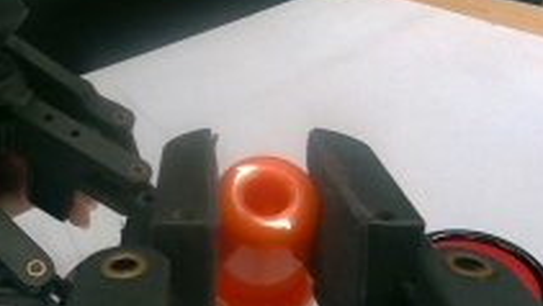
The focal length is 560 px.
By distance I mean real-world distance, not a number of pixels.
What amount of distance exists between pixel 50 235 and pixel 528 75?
0.343 metres

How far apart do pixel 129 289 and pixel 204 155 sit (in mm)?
33

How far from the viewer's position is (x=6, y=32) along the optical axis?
14.0 centimetres

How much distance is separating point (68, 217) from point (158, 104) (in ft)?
0.882

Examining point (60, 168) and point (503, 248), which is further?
point (503, 248)

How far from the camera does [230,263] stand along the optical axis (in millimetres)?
92

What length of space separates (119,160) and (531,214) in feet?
0.725

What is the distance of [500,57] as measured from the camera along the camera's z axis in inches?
17.54

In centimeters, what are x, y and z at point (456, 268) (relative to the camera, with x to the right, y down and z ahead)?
(2.3, 1.5, 7.3)

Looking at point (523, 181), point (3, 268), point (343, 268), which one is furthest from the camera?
point (523, 181)

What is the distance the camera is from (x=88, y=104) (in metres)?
0.174

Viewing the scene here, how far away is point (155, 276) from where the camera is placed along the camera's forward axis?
66 mm

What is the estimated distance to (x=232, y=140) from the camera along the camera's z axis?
39.1cm

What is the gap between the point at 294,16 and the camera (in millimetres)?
569

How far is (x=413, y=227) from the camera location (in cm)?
7.6

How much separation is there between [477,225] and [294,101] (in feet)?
0.575

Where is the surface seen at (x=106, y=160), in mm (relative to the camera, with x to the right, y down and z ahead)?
(-50, 2, 163)

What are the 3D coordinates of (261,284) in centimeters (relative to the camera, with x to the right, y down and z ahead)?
(-0.2, 2.2, 9.4)

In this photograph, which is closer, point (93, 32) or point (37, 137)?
point (37, 137)

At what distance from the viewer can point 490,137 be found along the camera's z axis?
35.8 centimetres

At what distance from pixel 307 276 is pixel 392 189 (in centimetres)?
2.2

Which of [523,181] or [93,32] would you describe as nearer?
[523,181]

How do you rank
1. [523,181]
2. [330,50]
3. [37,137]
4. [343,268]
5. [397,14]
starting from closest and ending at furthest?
[343,268] → [37,137] → [523,181] → [330,50] → [397,14]
